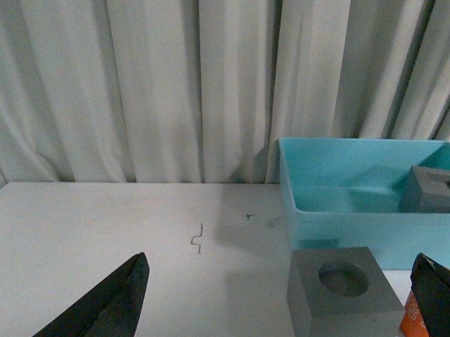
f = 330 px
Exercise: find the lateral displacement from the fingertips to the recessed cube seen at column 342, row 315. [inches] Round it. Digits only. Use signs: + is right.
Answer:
3
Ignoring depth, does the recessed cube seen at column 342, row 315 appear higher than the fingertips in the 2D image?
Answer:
no
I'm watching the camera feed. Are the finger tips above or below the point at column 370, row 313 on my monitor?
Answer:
above
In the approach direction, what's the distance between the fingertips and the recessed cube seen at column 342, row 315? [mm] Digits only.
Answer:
116
